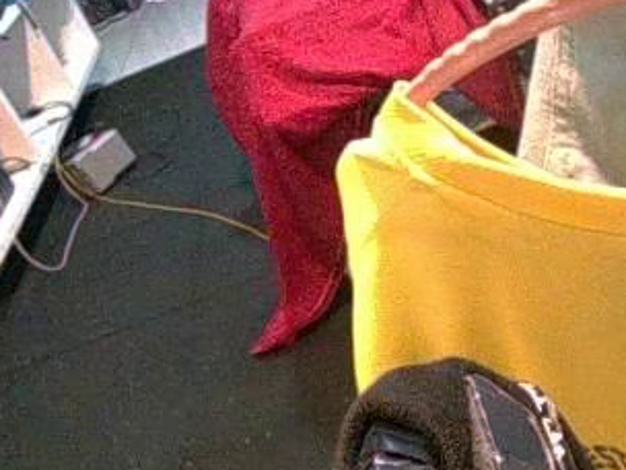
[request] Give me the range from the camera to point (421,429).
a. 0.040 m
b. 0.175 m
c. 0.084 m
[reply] c
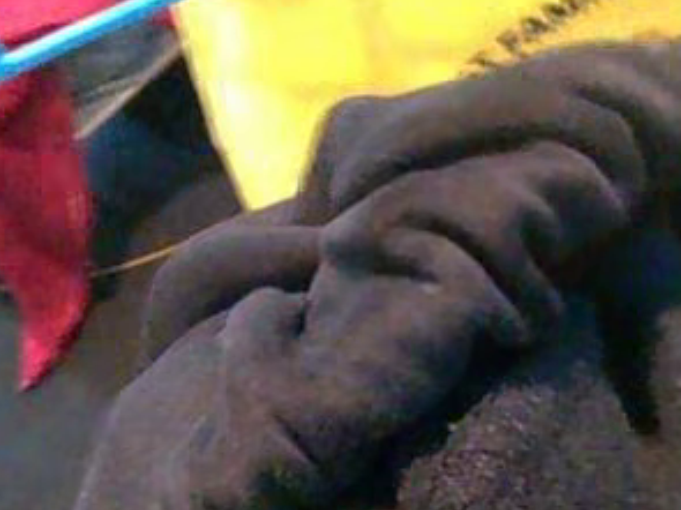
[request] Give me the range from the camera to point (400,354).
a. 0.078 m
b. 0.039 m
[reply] a
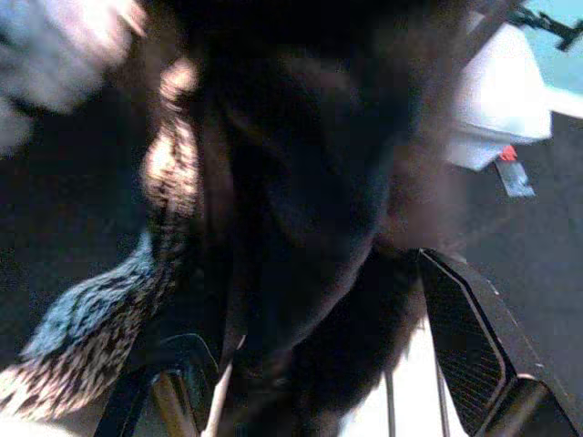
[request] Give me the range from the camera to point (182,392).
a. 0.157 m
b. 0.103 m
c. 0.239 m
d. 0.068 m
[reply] d
